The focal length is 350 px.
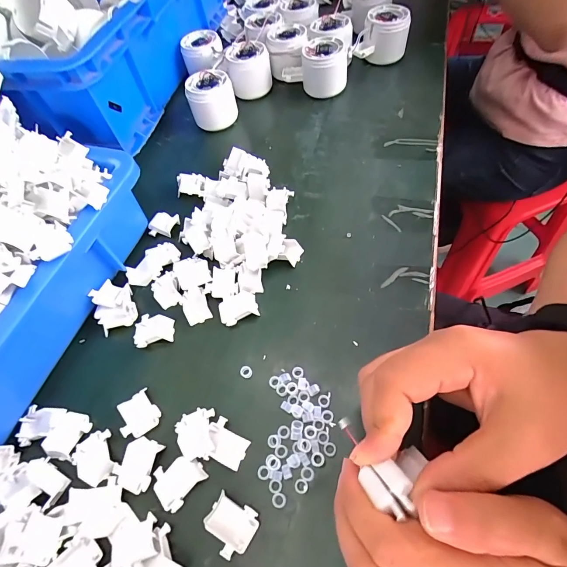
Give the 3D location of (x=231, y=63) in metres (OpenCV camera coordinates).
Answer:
(-0.067, -0.286, 0.450)

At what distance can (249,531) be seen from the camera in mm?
222

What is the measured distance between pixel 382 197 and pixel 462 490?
0.277 metres

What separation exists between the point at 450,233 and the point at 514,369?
0.812 m

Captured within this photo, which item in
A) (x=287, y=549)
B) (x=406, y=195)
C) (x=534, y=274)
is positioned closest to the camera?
(x=287, y=549)

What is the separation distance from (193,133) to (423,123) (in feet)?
0.963

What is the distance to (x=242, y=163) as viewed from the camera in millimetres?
387

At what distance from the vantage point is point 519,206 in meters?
0.740

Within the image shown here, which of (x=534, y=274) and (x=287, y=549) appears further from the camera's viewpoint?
(x=534, y=274)

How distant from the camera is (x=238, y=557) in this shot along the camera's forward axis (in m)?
0.217

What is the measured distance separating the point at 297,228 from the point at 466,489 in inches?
10.13

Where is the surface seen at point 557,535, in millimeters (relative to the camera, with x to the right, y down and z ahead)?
(116, 107, 146)

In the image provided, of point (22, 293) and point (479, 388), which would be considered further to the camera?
point (22, 293)

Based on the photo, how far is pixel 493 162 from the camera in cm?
63.5

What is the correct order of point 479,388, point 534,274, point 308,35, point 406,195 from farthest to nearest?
point 534,274, point 308,35, point 406,195, point 479,388

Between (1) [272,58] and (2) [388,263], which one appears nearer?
(2) [388,263]

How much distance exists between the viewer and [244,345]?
29.5 cm

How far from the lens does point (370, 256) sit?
1.068 ft

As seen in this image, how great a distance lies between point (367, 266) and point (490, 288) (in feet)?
2.587

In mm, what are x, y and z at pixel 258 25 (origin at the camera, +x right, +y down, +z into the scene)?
(-35, -365, 490)

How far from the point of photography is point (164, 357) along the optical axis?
30.0 centimetres

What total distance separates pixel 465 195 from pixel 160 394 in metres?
0.678

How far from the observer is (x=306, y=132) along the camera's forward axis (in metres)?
0.432
